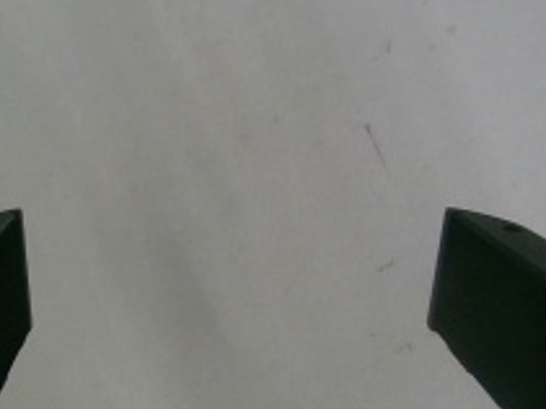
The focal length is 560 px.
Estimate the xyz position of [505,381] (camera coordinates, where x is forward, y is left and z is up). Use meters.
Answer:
(0.092, -0.035, -0.027)

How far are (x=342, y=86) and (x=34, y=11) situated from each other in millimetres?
101

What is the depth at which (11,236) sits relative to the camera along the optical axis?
8.9cm

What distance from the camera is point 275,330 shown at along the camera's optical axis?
0.609ft

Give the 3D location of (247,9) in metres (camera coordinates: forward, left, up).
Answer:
(0.182, 0.009, 0.063)

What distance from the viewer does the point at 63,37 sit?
0.17 m

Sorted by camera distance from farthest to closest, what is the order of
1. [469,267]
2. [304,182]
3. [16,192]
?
[304,182] → [16,192] → [469,267]

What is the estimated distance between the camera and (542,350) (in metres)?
0.09

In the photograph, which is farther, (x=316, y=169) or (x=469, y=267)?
(x=316, y=169)

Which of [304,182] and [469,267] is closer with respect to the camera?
[469,267]

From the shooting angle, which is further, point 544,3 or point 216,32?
point 544,3

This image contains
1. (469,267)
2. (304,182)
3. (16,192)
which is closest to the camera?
(469,267)

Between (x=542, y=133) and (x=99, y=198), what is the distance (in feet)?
0.49

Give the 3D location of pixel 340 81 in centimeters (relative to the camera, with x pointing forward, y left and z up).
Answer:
(18.9, -2.1, 4.0)

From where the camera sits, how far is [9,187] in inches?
6.54

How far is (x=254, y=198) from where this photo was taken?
184 mm

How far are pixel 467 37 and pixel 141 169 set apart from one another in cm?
11.6

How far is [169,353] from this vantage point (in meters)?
0.18

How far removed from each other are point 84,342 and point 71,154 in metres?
0.06

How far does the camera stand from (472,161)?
0.655 ft

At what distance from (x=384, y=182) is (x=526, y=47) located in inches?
2.59

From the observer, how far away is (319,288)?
189 millimetres

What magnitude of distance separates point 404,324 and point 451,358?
2.0 cm
